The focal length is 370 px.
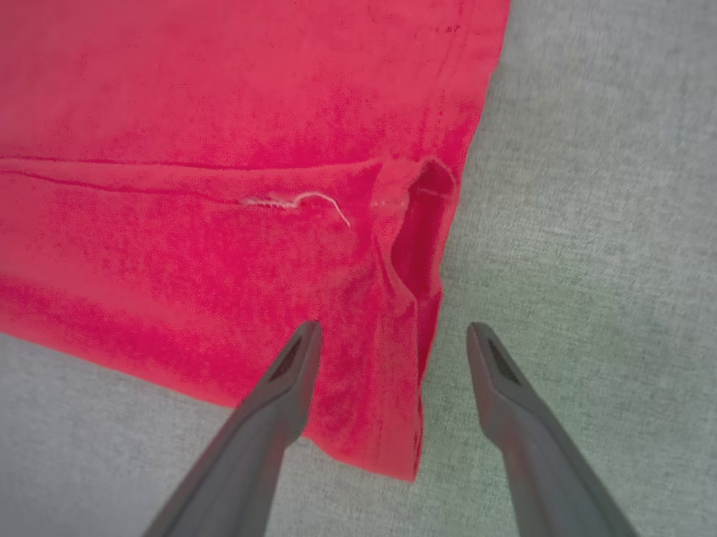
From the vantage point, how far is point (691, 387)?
0.107 metres

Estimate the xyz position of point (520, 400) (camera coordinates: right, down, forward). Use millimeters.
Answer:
(35, 28, 76)

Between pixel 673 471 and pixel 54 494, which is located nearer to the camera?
pixel 673 471

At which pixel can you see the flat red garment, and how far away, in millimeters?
(173, 112), 142 millimeters

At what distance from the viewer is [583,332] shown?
0.114 m

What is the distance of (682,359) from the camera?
4.26 inches

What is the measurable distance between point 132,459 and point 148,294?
67 millimetres

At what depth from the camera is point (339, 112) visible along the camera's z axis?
12.7cm

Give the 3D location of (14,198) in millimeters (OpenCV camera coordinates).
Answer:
(-140, -29, 155)

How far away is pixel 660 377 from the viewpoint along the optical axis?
109 mm

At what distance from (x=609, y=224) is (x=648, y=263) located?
0.058 ft

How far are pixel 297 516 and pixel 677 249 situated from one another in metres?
0.160

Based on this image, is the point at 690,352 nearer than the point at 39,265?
Yes

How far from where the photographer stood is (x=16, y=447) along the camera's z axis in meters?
0.164

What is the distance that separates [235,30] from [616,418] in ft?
0.624

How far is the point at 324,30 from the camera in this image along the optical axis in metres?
0.131

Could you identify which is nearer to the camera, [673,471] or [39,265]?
[673,471]

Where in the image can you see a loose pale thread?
(337, 206)

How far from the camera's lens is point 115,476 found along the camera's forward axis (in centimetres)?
15.2
